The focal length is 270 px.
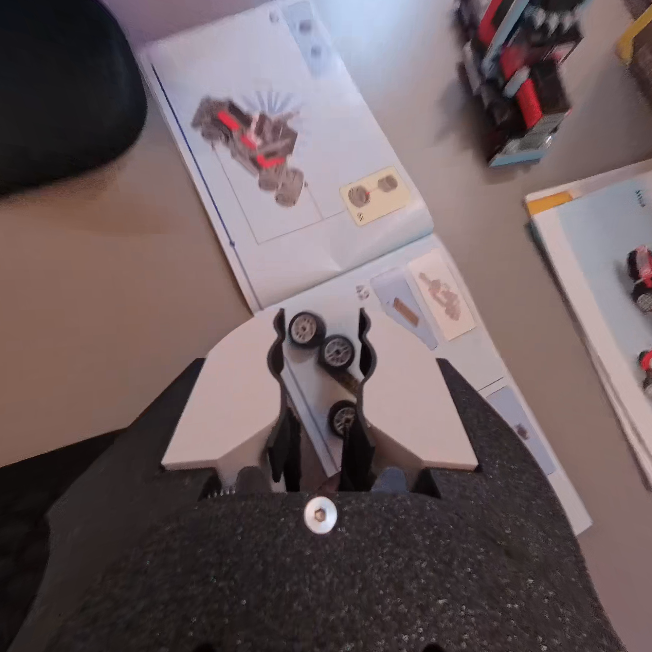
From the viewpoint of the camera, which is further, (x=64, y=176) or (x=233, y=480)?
(x=64, y=176)

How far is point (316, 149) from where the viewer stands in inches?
7.15

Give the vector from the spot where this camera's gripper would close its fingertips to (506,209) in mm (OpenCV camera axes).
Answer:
(124, -70, 40)

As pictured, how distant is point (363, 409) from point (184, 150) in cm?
19.7

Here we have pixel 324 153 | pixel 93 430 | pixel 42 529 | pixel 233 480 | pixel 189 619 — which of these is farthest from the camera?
pixel 324 153

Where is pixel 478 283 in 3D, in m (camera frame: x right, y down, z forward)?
(0.098, -0.027, 0.176)

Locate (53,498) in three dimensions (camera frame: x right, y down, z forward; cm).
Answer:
(-12.9, 8.2, 13.0)

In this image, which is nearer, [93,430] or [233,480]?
[233,480]

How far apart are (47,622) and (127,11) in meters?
0.31

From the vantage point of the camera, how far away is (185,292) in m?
0.17

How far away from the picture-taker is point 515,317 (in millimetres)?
175

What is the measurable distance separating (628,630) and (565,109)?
0.29 m

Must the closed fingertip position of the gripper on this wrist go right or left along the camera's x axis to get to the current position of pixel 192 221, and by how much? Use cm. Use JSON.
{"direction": "left", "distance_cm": 8.2}

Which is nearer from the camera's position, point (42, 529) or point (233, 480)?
point (233, 480)

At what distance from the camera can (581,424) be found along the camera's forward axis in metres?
0.17

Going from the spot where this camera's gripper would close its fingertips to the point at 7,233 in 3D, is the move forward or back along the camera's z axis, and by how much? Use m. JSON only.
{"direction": "forward", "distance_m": 0.019}

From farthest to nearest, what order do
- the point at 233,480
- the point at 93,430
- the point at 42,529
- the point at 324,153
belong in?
1. the point at 324,153
2. the point at 93,430
3. the point at 42,529
4. the point at 233,480

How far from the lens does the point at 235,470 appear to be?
0.211 feet

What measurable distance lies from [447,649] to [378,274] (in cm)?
15.6

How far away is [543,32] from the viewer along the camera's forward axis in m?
0.15

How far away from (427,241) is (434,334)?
0.198ft

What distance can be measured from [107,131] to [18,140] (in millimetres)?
44

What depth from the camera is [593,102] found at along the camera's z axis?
0.20m

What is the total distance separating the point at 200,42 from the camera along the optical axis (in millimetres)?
187

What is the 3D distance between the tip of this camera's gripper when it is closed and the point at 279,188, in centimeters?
9.1

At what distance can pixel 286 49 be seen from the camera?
191 millimetres

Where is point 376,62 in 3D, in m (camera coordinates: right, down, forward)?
(0.036, -0.186, 0.193)
